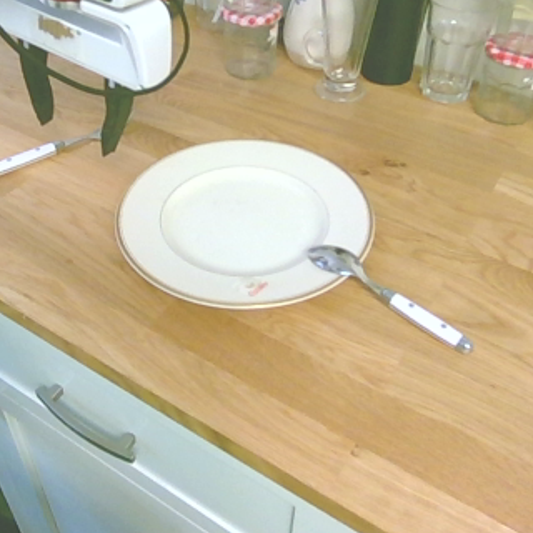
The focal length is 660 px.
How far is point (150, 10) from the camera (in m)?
0.54
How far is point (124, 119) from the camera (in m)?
0.64
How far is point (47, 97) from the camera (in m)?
0.67
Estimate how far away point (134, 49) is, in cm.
54.9
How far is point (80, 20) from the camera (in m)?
0.57
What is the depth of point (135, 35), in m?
0.54
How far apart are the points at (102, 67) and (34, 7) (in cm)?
8.6
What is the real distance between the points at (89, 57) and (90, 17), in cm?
3.7
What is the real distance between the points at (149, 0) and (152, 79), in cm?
6.4
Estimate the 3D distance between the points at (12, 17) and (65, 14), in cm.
7.1
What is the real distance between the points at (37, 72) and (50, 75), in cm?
1.7
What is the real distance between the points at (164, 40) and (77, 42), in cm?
8.4
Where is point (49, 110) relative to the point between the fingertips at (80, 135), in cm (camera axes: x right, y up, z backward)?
-3.4, 2.6, -0.4
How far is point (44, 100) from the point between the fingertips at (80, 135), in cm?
5.0
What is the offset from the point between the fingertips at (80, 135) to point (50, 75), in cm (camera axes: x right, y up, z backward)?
-2.7, 5.9, 1.6
